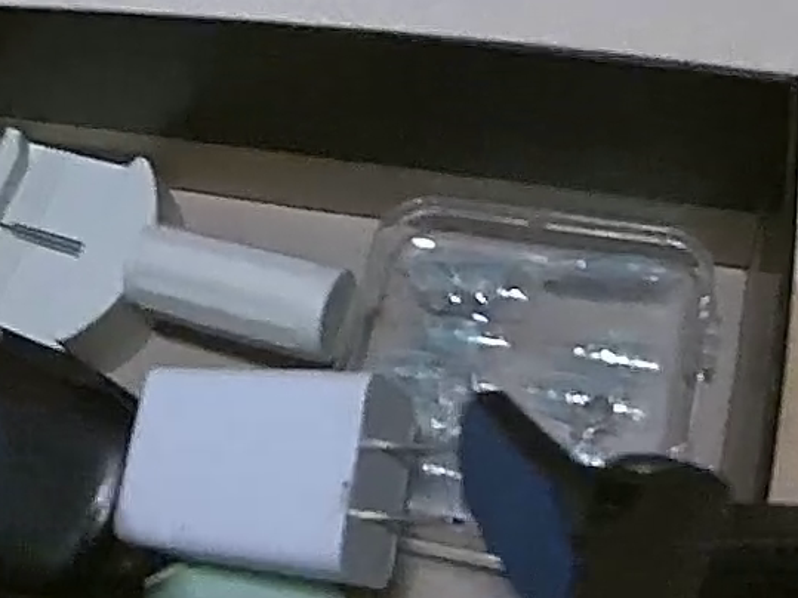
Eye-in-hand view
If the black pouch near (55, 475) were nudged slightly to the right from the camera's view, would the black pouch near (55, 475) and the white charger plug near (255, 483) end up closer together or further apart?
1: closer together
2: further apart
1: closer together
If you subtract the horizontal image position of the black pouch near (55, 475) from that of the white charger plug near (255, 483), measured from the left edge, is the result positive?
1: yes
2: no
1: yes
